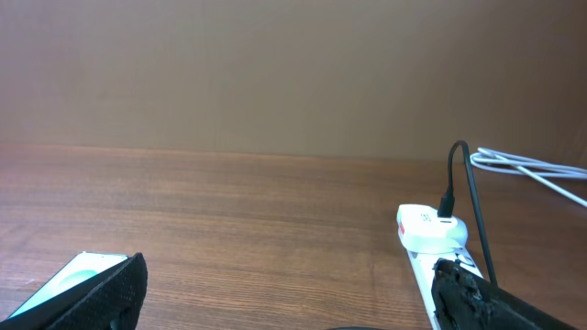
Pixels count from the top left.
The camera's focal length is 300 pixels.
gap fingertips the phone located at (88, 264): 34.5 centimetres
